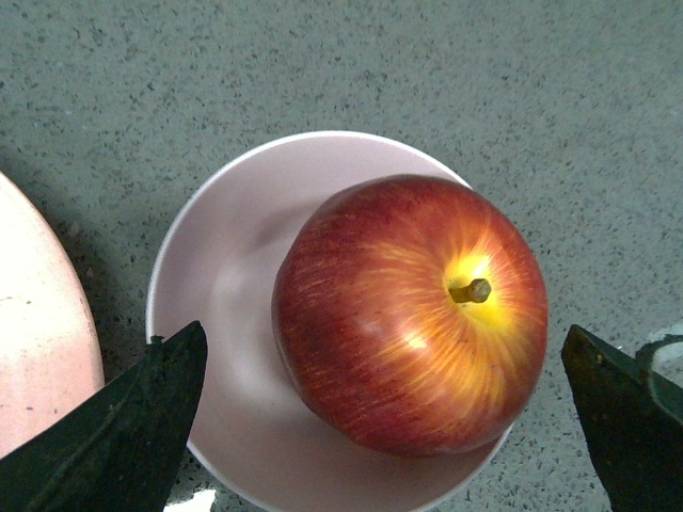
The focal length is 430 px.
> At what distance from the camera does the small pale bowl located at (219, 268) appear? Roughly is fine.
~6 inches.
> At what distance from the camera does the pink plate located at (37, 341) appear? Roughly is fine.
~5 inches.
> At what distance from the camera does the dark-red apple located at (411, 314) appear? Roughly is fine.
~4 inches.
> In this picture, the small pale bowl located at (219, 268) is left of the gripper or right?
Left.
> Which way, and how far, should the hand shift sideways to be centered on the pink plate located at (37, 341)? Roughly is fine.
Left 4 inches.
